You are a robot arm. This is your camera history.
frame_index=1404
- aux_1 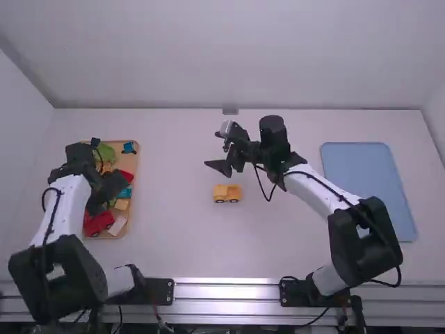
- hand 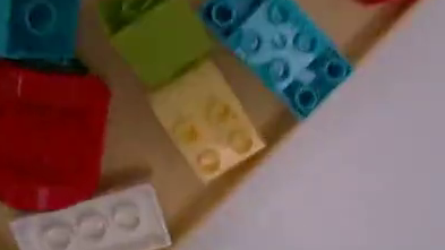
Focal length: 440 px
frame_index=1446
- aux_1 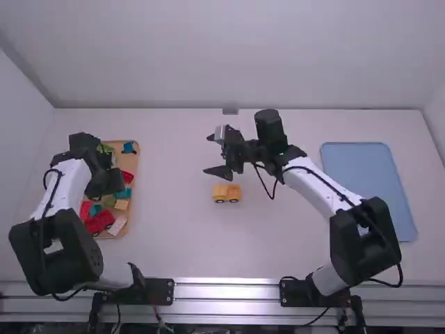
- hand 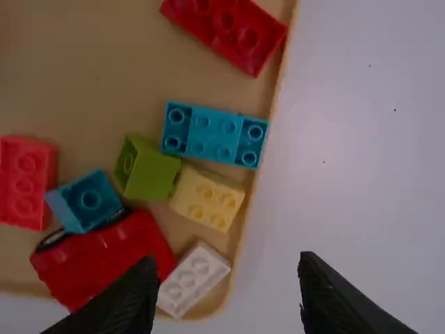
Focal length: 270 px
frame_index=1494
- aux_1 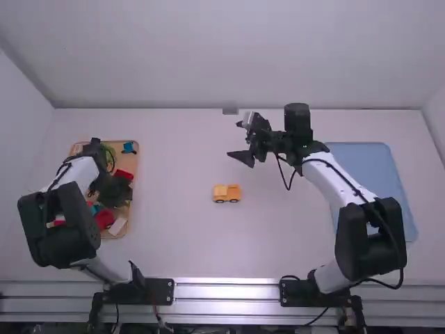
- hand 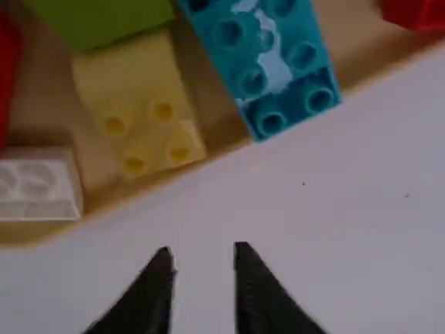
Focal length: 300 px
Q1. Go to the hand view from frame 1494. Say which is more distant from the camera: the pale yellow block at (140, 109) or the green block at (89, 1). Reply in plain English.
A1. The pale yellow block is further away.

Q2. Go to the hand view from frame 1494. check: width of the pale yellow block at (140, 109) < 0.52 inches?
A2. No

